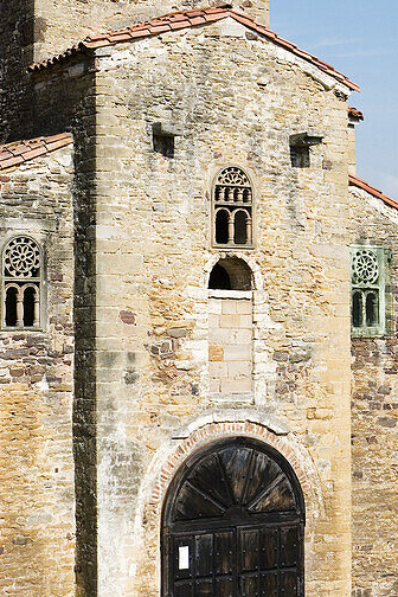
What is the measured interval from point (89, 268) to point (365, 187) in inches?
219

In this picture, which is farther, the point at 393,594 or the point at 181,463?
the point at 393,594

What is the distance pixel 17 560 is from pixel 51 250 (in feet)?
13.1

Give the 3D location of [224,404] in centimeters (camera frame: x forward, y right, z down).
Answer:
(1593, 34, 145)

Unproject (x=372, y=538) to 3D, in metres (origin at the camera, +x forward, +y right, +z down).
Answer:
(18.25, 2.67, 3.70)

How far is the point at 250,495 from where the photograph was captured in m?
16.2

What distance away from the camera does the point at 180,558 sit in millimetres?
15484

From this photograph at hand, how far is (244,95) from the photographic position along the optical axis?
640 inches

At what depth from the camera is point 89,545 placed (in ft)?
48.7

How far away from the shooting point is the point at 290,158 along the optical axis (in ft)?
55.1

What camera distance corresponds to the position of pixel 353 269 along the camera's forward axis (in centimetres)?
1823

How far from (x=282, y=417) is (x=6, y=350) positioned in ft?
13.9

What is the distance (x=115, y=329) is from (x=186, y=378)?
132 centimetres

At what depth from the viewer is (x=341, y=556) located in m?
17.1

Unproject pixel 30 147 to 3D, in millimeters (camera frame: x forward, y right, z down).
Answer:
(15062, -2220, -1990)

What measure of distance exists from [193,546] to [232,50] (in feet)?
22.4

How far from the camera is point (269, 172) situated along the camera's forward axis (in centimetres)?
1650

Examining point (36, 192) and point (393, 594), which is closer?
point (36, 192)

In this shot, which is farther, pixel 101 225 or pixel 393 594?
pixel 393 594

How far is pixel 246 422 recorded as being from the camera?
16.1 metres

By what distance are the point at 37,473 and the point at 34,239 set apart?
301 cm
